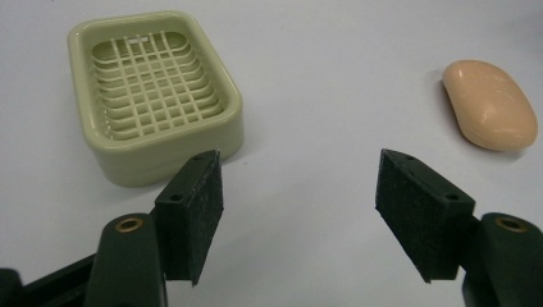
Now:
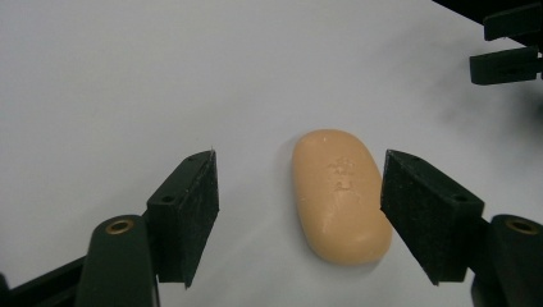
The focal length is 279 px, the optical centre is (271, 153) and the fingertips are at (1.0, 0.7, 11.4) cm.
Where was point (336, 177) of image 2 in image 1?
[491, 86]
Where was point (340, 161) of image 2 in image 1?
[492, 78]
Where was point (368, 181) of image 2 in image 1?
[518, 93]
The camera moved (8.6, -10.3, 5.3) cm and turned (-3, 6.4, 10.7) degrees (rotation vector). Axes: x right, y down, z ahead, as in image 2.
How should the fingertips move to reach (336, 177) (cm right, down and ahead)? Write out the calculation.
In image 1: (491, 86)
Lens distortion: small
Without the rotation = (491, 86) rotated by (3, -6.4, -10.7) degrees = (432, 41)
Parallax in y = 41 - 177 = -136 px
Pixels from centre = 41 - 153 = -112 px
Depth = (focal length * move down - pixels from centre * move ahead) / parallax = (279 * (-10.3) - (-112) * 5.3) / (-136) = (-2873.7 - (-593.6)) / (-136) = -2280.1 / (-136) = 16.8 cm
Right of the camera = (x - centre x) * depth / focal length = (336 - 271) * 16.8 / 279 = 3.9 cm
Down from the camera = (y - centre y) * depth / focal length = (177 - 153) * 16.8 / 279 = 1.4 cm
From the fingertips = (right, down, depth) - fingertips = (3.9, 1.4, 16.8) - (1.0, 0.7, 11.4) = (2.9, 0.7, 5.4) cm
Would the fingertips close on that exact spot? no
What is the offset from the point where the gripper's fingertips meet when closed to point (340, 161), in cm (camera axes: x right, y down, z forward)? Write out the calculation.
In image 1: (492, 78)
Lens distortion: small
Without the rotation = (492, 78) rotated by (3, -6.4, -10.7) degrees = (431, 33)
Parallax in y = 33 - 161 = -128 px
Pixels from centre = 33 - 153 = -120 px
Depth = (focal length * move down - pixels from centre * move ahead) / parallax = (279 * (-10.3) - (-120) * 5.3) / (-128) = (-2873.7 - (-636)) / (-128) = -2237.7 / (-128) = 17.5 cm
Right of the camera = (x - centre x) * depth / focal length = (340 - 271) * 17.5 / 279 = 4.3 cm
Down from the camera = (y - centre y) * depth / focal length = (161 - 153) * 17.5 / 279 = 0.5 cm
From the fingertips = (right, down, depth) - fingertips = (4.3, 0.5, 17.5) - (1.0, 0.7, 11.4) = (3.3, -0.2, 6.1) cm
Would the fingertips close on that exact spot? no
